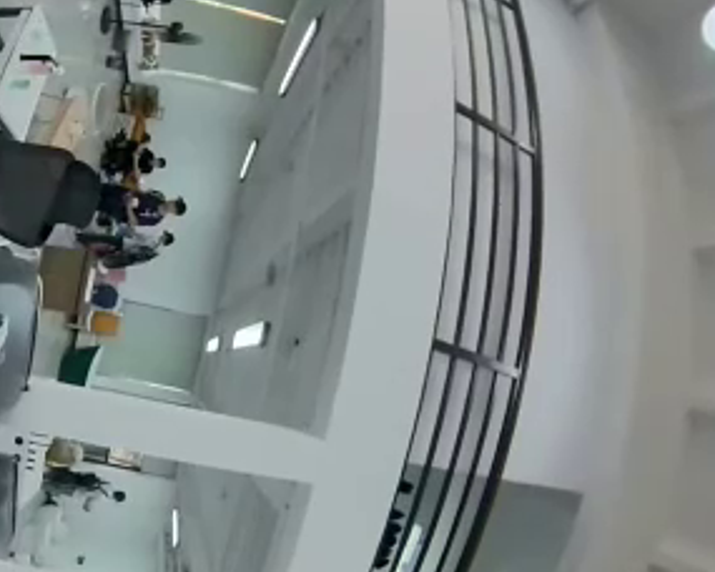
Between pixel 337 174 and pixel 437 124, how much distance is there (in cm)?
106.7

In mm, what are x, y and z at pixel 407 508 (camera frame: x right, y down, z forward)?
(383, 1271, 2125)

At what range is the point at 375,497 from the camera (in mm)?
1765

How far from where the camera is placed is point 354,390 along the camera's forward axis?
179.1 centimetres

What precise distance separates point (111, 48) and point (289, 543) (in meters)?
6.946

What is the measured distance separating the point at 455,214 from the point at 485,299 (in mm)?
529

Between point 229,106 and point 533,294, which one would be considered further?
point 229,106

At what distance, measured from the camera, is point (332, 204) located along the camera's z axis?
259.3cm

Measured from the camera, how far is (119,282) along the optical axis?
5506 mm

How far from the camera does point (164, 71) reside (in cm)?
612.9

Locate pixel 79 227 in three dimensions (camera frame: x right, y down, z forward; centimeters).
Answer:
(-101.6, -29.2, 121.7)

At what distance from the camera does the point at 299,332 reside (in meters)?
3.059

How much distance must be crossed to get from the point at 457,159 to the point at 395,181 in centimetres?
71.7

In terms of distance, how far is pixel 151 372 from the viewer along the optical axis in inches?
222.22

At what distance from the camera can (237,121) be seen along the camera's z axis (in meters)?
6.750

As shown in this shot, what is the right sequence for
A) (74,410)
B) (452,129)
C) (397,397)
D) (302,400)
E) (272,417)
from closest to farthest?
1. (74,410)
2. (397,397)
3. (452,129)
4. (302,400)
5. (272,417)

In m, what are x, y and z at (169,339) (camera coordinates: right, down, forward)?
(-3.111, 0.820, 5.864)

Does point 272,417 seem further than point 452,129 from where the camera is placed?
Yes

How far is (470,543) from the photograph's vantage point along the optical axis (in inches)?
87.28

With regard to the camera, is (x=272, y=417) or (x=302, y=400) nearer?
(x=302, y=400)

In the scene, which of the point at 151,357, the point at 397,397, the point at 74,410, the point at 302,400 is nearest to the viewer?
the point at 74,410

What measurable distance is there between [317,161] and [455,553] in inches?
130.98

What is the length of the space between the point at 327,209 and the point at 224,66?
5202mm
